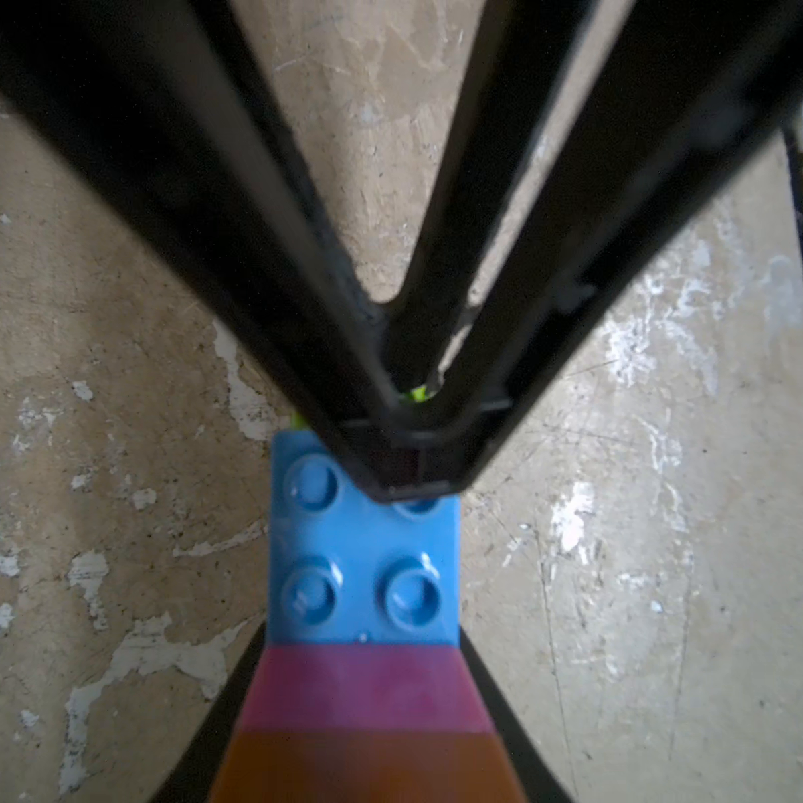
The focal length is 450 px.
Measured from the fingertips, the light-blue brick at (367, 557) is 1.3 inches away.
